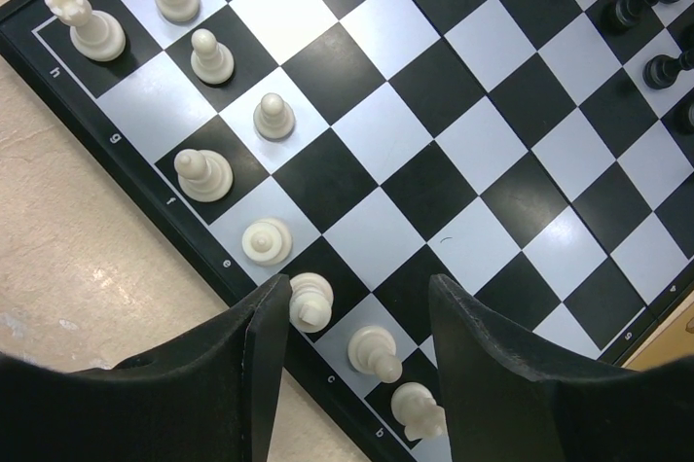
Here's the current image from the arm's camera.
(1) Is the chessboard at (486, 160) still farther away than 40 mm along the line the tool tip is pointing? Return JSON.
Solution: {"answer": true}
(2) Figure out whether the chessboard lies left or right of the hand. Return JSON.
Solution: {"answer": "right"}
